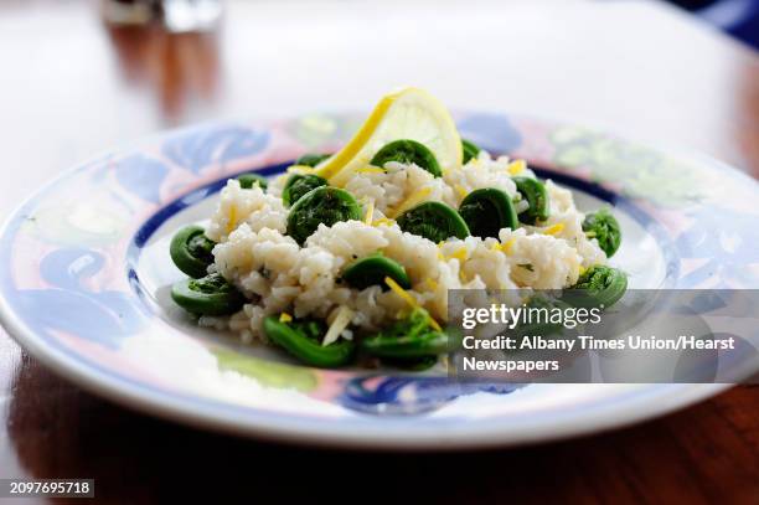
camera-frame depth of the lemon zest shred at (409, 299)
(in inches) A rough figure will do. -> 17 in
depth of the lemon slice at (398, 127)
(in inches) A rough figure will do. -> 20 in
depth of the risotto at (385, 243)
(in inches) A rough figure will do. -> 18 in
